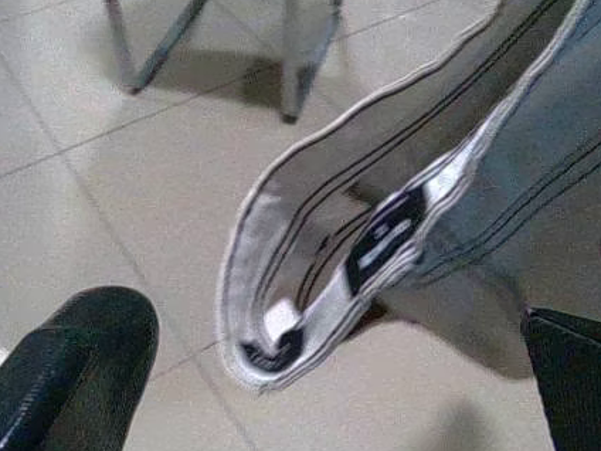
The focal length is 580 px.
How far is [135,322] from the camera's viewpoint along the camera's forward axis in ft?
0.294

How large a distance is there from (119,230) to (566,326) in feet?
3.291

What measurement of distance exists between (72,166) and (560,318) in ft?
3.732

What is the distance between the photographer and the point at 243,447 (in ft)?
2.664

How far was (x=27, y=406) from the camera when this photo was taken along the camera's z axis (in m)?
0.060

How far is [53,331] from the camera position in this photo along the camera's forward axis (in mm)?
75

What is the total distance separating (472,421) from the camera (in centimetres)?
84.8

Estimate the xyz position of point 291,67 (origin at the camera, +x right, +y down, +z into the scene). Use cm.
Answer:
(-1.8, -30.1, 111.5)

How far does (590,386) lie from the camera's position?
0.082 meters

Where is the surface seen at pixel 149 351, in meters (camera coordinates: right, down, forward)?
(-0.026, 0.022, 0.098)

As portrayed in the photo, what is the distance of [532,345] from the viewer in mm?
100

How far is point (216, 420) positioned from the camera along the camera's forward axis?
32.79 inches

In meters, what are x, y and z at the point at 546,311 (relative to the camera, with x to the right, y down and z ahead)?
(0.042, 0.015, 0.098)

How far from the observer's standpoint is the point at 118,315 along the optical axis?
0.086 m
